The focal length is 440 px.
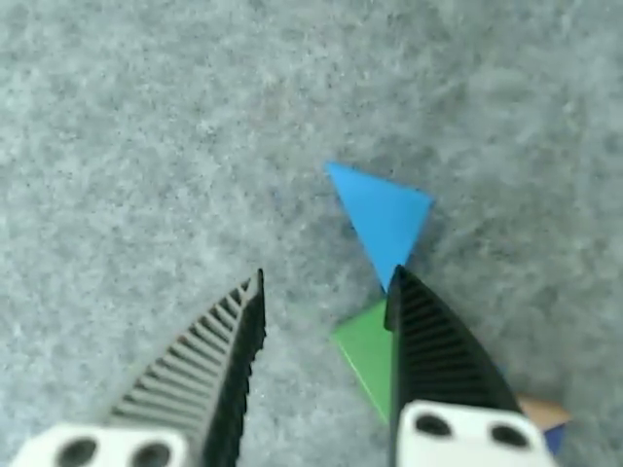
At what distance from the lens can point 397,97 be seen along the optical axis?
0.441 ft

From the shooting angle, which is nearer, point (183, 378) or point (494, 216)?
point (183, 378)

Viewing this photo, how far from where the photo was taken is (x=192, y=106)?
13.6 cm

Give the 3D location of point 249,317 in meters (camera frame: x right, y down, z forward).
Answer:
(-0.013, 0.022, 0.107)

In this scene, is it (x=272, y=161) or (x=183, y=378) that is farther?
(x=272, y=161)

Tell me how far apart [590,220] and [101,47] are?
0.158 m

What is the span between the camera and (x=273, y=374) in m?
0.145

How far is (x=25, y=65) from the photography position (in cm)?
13.7

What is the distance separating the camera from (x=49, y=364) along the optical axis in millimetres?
147

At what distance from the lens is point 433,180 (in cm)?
13.6

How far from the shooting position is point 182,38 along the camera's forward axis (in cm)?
13.5

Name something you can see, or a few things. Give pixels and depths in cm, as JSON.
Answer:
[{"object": "blue triangle", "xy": [384, 214], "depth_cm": 12.9}, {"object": "grey carpet", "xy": [146, 117], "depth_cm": 13.7}]

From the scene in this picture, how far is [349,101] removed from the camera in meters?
0.135

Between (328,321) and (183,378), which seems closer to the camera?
(183,378)

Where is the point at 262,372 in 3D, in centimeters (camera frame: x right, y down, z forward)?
(-1.3, 4.7, 14.5)

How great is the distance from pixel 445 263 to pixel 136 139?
10.3cm

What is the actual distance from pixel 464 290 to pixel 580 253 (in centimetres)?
3.7

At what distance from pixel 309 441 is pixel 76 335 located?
0.276ft
